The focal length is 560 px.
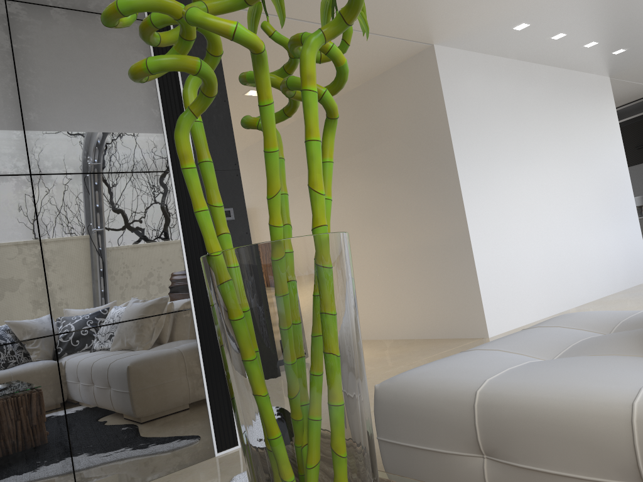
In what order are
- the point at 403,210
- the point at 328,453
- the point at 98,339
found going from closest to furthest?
the point at 328,453, the point at 98,339, the point at 403,210

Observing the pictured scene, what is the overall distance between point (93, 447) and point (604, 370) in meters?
2.27

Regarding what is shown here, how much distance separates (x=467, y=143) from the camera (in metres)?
5.56

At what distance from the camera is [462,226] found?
541cm

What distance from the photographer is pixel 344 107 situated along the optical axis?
6.55 meters

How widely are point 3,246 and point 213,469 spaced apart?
1480 millimetres

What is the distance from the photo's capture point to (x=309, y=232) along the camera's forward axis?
7.32 meters

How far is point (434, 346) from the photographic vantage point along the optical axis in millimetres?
5383

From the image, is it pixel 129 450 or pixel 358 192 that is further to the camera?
pixel 358 192

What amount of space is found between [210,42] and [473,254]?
485cm

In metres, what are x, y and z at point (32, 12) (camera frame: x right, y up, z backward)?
(-1.45, 1.14, -2.79)

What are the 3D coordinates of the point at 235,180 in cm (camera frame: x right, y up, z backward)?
(-52, 37, -337)

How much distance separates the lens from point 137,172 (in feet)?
9.84

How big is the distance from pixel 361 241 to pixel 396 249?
22.1 inches

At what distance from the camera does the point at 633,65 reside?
7467 mm

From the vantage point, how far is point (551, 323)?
2.51 metres

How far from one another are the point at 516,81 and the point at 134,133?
15.6 ft

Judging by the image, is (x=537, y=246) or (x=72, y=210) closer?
(x=72, y=210)

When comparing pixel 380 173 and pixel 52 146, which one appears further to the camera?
pixel 380 173

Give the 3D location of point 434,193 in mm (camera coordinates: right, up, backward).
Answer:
(1142, 480, -5643)

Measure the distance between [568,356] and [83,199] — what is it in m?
2.32

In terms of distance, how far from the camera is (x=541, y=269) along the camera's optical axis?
19.8 feet

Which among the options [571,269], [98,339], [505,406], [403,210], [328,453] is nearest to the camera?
[328,453]
